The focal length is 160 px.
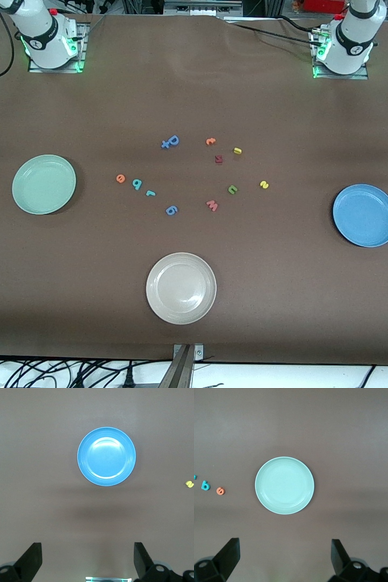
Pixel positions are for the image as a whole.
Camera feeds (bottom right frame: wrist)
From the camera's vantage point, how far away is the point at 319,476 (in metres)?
0.54

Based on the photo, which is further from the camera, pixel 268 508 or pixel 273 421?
pixel 268 508

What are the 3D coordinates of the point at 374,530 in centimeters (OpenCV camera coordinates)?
(31.0, 16.8, 56.1)

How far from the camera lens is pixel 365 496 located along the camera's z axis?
0.54 meters

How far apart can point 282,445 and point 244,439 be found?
0.13 metres

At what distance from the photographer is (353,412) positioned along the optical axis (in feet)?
1.61

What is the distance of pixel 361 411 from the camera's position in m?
0.49

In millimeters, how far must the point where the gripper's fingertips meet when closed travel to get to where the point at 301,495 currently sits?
387

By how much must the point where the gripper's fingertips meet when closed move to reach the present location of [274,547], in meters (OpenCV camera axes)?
(-0.060, 0.178, 0.437)

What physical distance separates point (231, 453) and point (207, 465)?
10.0 centimetres

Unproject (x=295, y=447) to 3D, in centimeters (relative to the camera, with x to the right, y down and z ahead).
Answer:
(1.6, -12.5, 52.3)

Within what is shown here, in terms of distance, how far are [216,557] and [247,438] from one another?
18.47 inches

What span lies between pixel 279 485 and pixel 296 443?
0.15m

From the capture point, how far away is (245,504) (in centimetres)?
57.5

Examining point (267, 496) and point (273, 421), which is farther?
point (267, 496)

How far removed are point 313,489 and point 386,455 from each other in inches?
10.54

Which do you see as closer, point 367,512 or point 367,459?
point 367,459

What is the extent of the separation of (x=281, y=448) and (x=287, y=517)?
0.809ft

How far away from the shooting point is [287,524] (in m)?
0.58

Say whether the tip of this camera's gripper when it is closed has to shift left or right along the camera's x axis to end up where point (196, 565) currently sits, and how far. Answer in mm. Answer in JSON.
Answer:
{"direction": "left", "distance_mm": 59}

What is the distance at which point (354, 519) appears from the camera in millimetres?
559

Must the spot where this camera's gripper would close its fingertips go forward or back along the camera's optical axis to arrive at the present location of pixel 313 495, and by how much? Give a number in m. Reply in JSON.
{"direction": "forward", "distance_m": 0.387}

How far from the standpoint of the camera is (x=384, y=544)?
0.57 metres

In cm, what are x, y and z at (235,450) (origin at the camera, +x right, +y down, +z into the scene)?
(-18.8, -11.6, 53.8)

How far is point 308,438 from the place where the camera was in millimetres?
515
